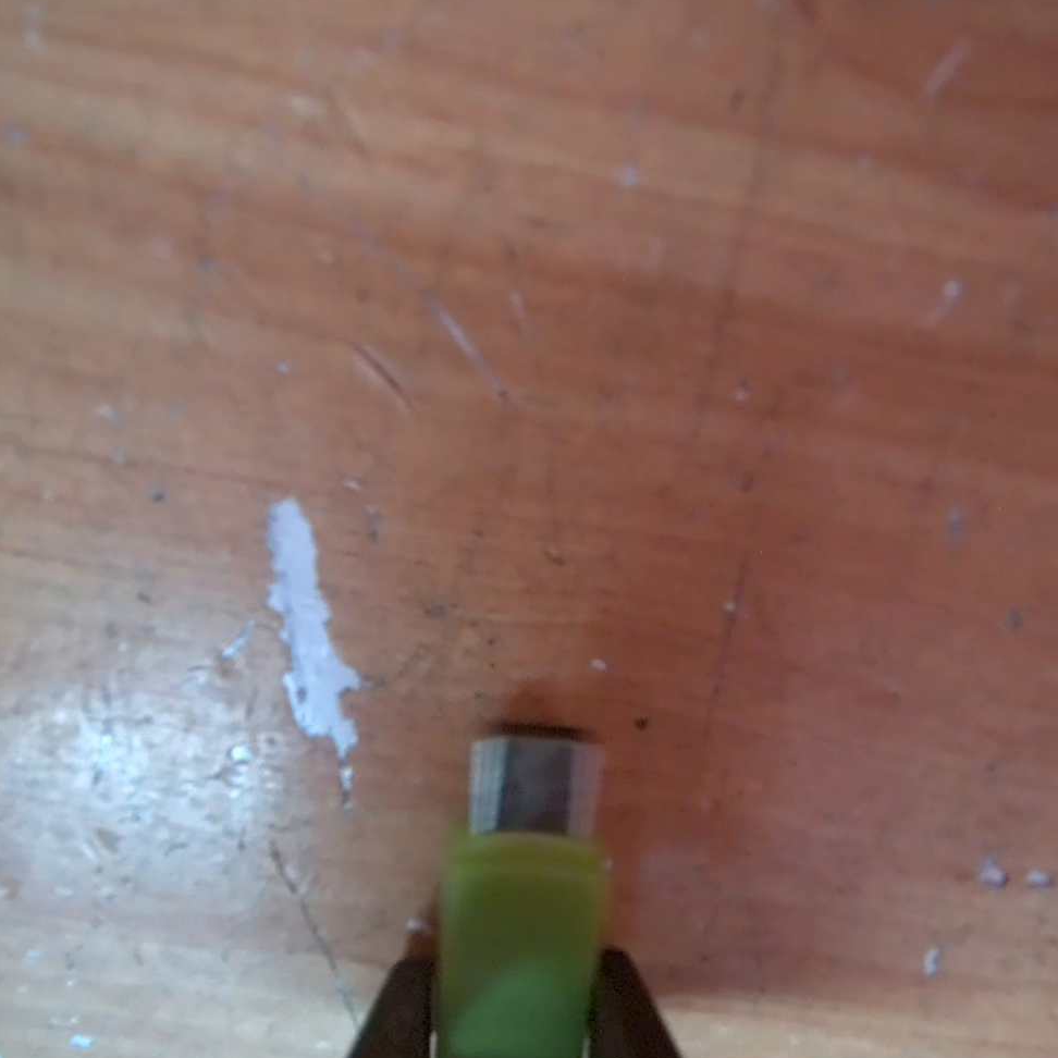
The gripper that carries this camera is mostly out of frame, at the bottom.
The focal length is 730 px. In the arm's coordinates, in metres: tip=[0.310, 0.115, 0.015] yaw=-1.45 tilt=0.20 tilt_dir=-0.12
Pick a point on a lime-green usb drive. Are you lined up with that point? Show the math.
Lime-green usb drive: at (525, 882)
Going straight down, the gripper lands at: (518, 996)
Gap right in the picture ≈ 0.001 m
Gap up in the picture ≈ 0.021 m
Picture right, in the arm's axes = (cos(yaw), sin(yaw)) = (cos(-1.45), sin(-1.45)) = (0.121, -0.993)
Picture up, in the arm's axes = (-sin(yaw), cos(yaw)) = (0.993, 0.121)
Move = gap right × picture right + gap up × picture up = 0.001 × (0.121, -0.993) + 0.021 × (0.993, 0.121) = (0.021, 0.002) m
Goal = tip + move = (0.310, 0.115) + (0.021, 0.002) = (0.331, 0.117) m
Length of the move = √(0.021² + 0.002²) = 0.021 m
Lined up (within 0.02 m)? 0.021 ≥ 0.02, so no
